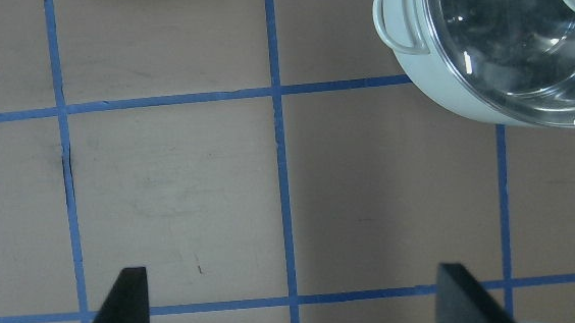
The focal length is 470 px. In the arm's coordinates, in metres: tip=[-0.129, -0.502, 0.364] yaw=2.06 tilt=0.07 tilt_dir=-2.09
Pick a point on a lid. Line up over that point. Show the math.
Lid: pixel (499, 10)
Going straight down, the gripper lands at: (274, 142)
Offset right in the image ≈ 0.216 m
Offset up in the image ≈ 0.133 m
Image right, in the arm's axes = (cos(yaw), sin(yaw)) = (cos(2.06), sin(2.06)) = (-0.470, 0.883)
Image up, in the arm's axes = (-sin(yaw), cos(yaw)) = (-0.883, -0.470)
Move = offset right × image right + offset up × image up = 0.216 × (-0.470, 0.883) + 0.133 × (-0.883, -0.470) = (-0.219, 0.128) m
New position = tip + move = (-0.129, -0.502) + (-0.219, 0.128) = (-0.348, -0.374) m
Length of the move = √((-0.219)² + 0.128²) = 0.254 m
Already lined up (within 0.02 m)? 0.254 ≥ 0.02, so no
